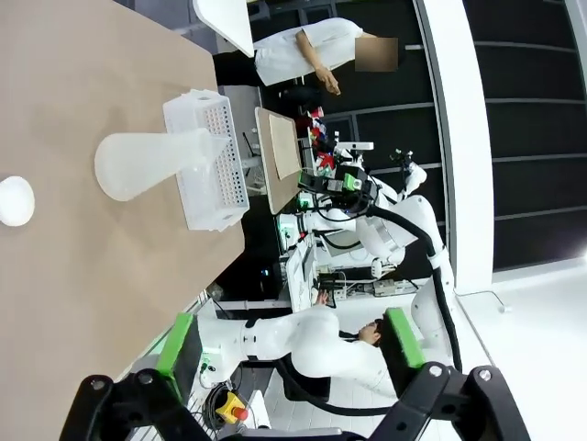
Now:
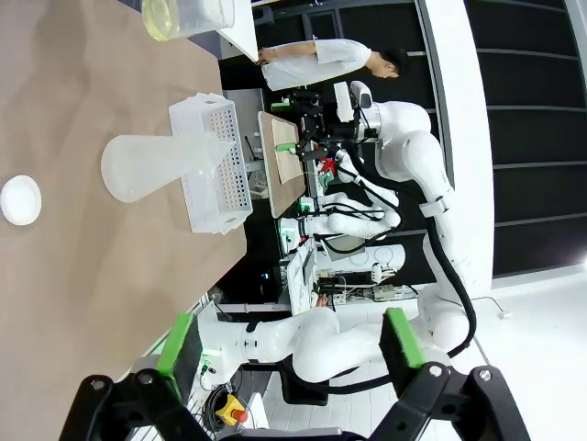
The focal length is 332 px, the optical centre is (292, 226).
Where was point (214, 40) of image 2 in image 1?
[209, 37]
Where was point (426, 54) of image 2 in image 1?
[424, 48]
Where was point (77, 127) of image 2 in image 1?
[70, 126]
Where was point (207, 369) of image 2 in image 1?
[207, 367]
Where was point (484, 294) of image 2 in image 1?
[485, 288]
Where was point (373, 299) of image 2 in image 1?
[374, 295]
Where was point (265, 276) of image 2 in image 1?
[265, 272]
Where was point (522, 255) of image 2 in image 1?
[522, 249]
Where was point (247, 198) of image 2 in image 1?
[243, 195]
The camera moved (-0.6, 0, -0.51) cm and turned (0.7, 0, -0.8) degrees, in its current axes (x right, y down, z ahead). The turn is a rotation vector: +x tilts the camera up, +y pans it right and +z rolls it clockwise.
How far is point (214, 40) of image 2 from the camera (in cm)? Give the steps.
In image 1: (209, 37)
Lens distortion: too large to triangulate
Depth ≈ 312.4 cm
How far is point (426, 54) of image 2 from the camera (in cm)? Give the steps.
In image 1: (424, 48)
Lens distortion: too large to triangulate
Depth ≈ 430.8 cm
